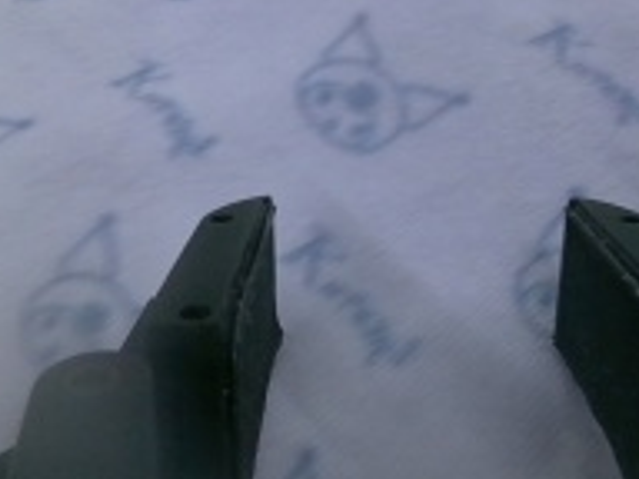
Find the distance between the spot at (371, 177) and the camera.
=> 143 mm
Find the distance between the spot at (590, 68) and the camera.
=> 146 mm
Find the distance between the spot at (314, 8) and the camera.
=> 162 mm
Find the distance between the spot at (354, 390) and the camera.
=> 126 mm
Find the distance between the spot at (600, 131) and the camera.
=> 140 mm
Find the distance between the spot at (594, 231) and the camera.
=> 89 mm
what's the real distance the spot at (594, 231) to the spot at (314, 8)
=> 96 mm
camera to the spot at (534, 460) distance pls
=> 109 mm
